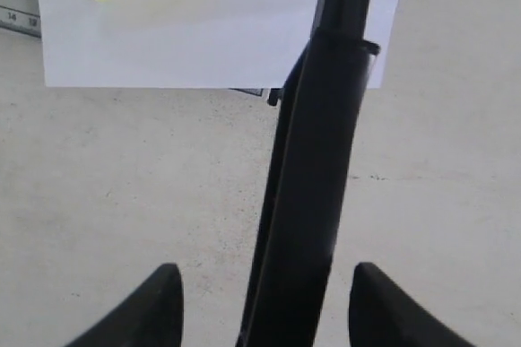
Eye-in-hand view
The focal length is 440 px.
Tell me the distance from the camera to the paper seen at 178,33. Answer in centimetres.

23

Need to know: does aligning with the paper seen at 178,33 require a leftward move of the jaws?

yes

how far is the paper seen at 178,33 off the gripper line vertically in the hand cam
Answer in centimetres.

6 up

